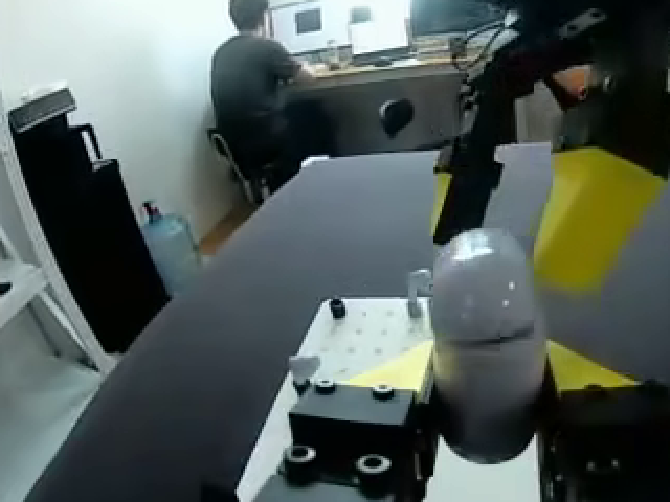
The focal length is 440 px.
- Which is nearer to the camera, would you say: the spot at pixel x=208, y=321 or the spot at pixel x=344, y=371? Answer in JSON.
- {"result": "spot at pixel x=344, y=371"}
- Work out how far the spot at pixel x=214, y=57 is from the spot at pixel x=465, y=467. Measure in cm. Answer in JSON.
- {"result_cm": 211.3}
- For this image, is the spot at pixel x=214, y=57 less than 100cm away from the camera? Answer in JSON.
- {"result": false}
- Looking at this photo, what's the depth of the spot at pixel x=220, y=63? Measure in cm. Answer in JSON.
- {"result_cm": 190.5}
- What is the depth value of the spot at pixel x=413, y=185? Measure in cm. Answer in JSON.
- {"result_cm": 54.4}
